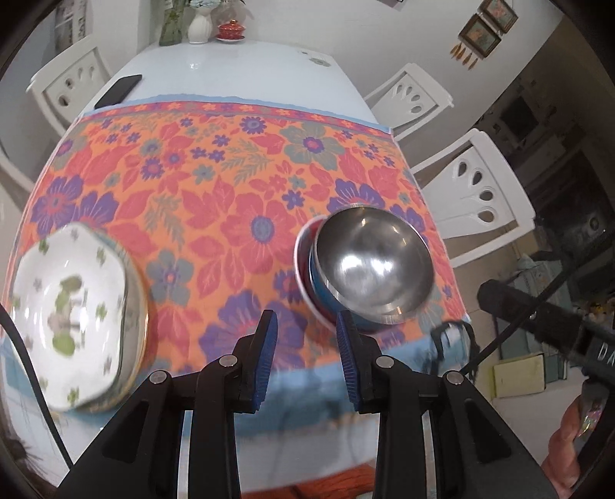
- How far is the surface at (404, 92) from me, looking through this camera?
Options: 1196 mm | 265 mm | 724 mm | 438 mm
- 724 mm
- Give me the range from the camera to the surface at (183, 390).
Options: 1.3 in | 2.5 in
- 2.5 in
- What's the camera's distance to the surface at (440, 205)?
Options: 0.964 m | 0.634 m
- 0.634 m
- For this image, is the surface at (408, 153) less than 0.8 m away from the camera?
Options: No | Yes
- No
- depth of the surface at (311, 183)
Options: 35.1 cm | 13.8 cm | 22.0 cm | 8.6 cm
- 35.1 cm
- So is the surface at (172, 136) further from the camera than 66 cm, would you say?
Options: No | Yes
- No
